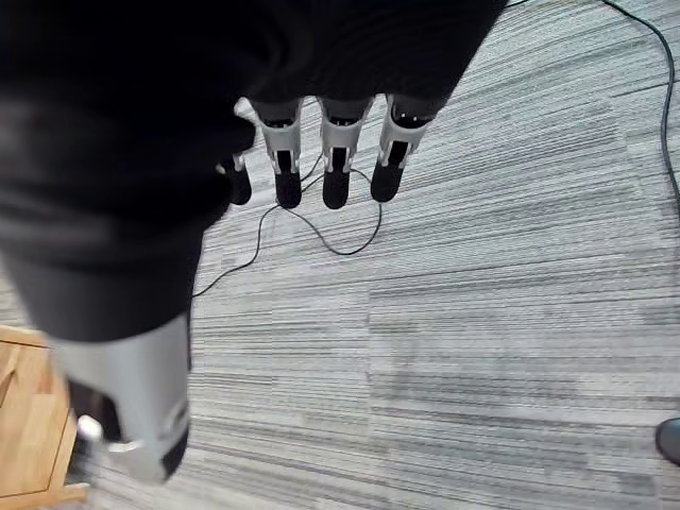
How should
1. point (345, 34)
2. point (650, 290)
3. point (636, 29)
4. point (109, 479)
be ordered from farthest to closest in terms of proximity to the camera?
point (109, 479) > point (636, 29) > point (650, 290) > point (345, 34)

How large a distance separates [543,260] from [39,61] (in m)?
0.642

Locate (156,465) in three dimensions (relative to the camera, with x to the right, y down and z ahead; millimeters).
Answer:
(-38, 41, 72)

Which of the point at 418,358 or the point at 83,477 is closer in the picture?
the point at 418,358

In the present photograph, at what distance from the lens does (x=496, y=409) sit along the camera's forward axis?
0.527 m

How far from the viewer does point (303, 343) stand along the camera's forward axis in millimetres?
722

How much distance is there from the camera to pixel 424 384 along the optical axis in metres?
0.585

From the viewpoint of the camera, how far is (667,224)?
1.612 feet

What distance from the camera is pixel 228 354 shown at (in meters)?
0.806

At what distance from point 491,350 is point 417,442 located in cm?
20.0

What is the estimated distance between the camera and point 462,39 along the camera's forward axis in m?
0.075

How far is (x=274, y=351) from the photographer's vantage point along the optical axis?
750 millimetres

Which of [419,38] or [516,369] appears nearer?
[419,38]

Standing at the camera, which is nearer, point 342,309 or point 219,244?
point 342,309

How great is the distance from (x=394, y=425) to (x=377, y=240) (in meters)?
0.360

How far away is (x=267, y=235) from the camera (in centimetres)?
86.1

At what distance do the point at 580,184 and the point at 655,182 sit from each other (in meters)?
0.096

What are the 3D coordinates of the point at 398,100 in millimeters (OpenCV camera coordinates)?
(22, -57, 109)

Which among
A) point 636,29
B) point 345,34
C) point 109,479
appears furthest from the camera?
point 109,479

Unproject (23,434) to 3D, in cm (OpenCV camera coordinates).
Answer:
(-70.8, 36.8, 75.8)

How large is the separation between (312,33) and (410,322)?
23.58 inches

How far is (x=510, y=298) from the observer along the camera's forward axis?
22.04 inches

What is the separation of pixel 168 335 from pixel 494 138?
740 millimetres
